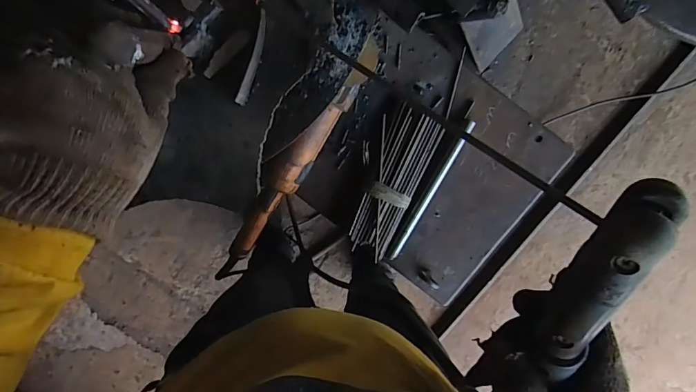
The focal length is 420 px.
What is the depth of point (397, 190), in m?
0.630
